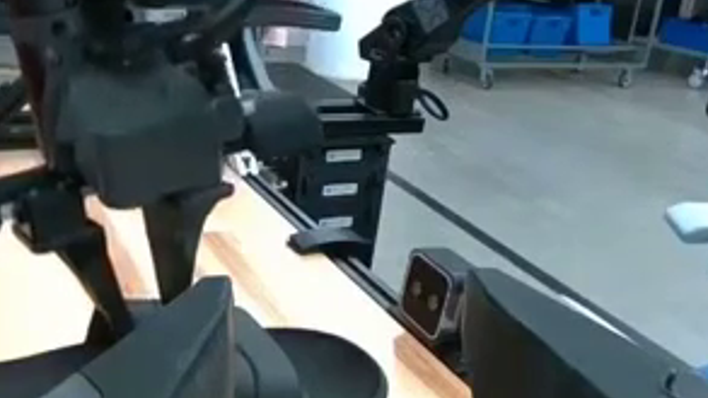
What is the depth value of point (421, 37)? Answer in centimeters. roughly 90.4 centimeters
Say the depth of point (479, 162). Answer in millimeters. roughly 4028 millimeters
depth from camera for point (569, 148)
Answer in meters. roughly 4.469 meters
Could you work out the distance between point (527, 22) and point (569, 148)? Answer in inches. roughly 64.6 inches
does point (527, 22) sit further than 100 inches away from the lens yes
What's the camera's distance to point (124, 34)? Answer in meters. roughly 0.310 meters
